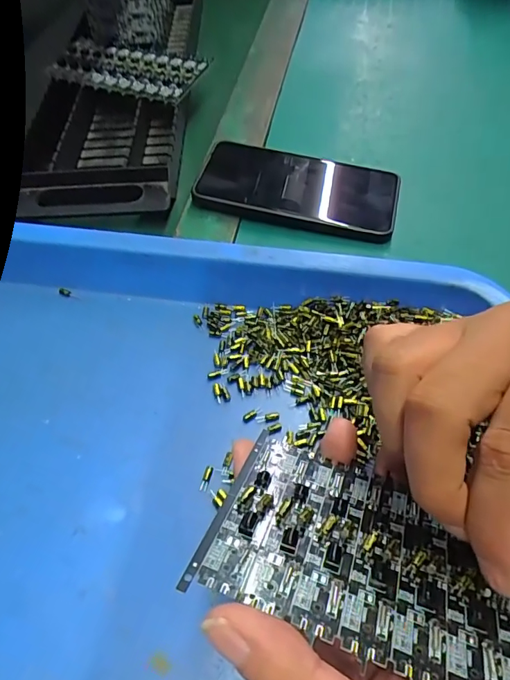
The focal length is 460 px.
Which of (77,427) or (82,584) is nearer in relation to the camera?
(82,584)

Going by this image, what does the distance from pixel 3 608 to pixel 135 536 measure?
2.65 inches

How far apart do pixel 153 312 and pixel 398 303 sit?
164 millimetres

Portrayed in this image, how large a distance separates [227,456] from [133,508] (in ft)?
0.183

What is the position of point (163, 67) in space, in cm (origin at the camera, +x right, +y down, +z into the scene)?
(-8.8, -26.4, 44.2)

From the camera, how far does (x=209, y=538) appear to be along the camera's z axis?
16.2 centimetres

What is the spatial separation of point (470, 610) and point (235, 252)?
8.84 inches

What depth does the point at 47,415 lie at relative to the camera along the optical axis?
271mm

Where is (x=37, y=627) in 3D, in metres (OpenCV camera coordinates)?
(-0.101, 0.134, 0.212)

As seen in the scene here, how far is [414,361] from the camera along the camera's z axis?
160mm

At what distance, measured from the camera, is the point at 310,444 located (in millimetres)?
257

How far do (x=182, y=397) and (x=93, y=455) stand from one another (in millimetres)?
59

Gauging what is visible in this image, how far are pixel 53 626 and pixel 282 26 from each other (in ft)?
1.976

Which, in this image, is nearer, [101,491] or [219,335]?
[101,491]

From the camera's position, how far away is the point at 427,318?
289mm

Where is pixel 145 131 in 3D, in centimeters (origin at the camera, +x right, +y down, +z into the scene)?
(-10.8, -20.4, 44.6)

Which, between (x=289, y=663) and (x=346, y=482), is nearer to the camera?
(x=289, y=663)

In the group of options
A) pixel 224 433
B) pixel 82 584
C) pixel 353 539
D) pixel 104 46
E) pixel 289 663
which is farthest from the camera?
pixel 104 46

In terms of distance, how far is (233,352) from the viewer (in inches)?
11.54

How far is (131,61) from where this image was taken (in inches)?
17.79

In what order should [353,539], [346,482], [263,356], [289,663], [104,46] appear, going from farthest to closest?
[104,46]
[263,356]
[346,482]
[353,539]
[289,663]

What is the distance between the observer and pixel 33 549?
0.762 ft

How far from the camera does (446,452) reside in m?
0.143
